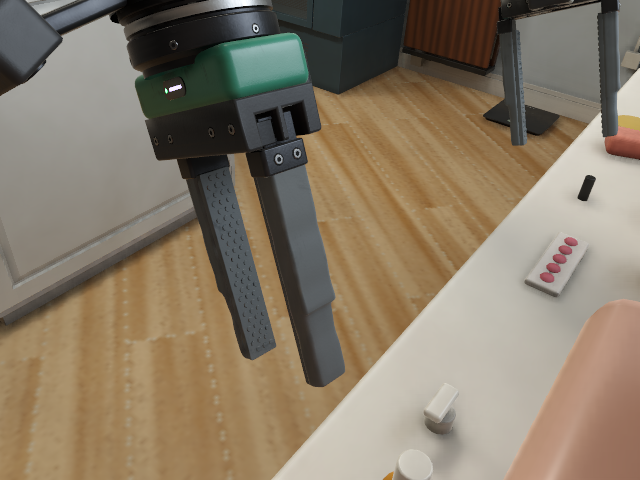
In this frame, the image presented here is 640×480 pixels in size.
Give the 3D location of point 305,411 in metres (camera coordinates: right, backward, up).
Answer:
(-0.035, -1.360, -0.414)

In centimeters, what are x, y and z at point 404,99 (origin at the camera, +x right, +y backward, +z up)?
(44.1, -294.4, 73.4)

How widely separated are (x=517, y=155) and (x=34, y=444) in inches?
84.18

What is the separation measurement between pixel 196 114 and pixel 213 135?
1.3 centimetres

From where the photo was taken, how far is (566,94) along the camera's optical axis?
2.85 metres

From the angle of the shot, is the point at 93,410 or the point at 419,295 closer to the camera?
the point at 93,410

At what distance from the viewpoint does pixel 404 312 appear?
165.8 centimetres

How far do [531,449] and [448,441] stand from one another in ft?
1.23

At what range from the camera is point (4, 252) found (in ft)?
4.52

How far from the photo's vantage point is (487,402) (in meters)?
0.45

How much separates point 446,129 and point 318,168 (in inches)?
29.58

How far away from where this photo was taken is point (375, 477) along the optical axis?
0.39 meters

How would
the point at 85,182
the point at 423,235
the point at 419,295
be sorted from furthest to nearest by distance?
the point at 423,235
the point at 419,295
the point at 85,182

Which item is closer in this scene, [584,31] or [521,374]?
[521,374]

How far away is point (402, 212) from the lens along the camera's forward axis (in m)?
2.08

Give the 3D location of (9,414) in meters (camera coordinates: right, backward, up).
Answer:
(-0.718, -1.303, -0.404)

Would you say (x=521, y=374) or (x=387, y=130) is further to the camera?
(x=387, y=130)

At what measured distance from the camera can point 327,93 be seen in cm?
294.4

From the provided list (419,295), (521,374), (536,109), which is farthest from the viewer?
(536,109)

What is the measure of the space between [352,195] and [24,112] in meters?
1.19

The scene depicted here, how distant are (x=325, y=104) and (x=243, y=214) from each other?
1053mm

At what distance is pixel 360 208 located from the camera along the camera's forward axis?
208.9cm

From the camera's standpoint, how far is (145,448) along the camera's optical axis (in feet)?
4.12
